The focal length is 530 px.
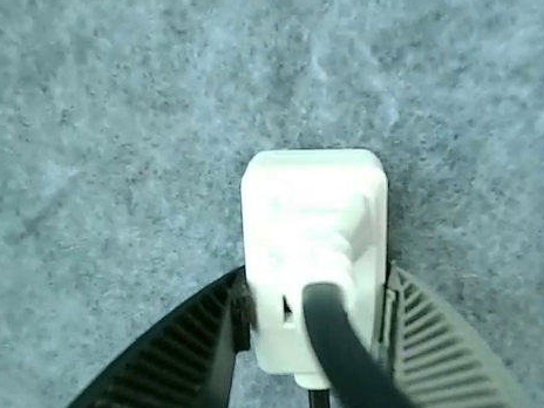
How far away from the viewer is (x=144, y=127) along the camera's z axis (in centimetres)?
12.5

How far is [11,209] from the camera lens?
0.451 feet

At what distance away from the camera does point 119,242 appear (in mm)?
136

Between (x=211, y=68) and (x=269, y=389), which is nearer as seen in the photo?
(x=211, y=68)

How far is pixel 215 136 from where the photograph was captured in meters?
0.123

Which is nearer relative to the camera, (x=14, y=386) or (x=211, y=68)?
(x=211, y=68)

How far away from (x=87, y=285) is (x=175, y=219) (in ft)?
0.104

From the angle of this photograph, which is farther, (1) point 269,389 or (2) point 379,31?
(1) point 269,389

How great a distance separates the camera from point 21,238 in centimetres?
14.0

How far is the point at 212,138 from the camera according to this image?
0.123m

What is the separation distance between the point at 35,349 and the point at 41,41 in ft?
0.274

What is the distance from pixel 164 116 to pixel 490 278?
0.283ft

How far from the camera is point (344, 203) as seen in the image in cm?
10.7

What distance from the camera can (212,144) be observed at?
4.88 inches

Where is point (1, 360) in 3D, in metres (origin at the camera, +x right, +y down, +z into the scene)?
(-0.076, 0.044, 0.154)

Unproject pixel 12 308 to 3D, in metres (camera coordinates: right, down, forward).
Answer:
(-0.070, 0.028, 0.148)

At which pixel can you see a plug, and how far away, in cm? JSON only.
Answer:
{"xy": [314, 222], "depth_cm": 10.8}

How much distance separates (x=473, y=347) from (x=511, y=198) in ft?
0.133
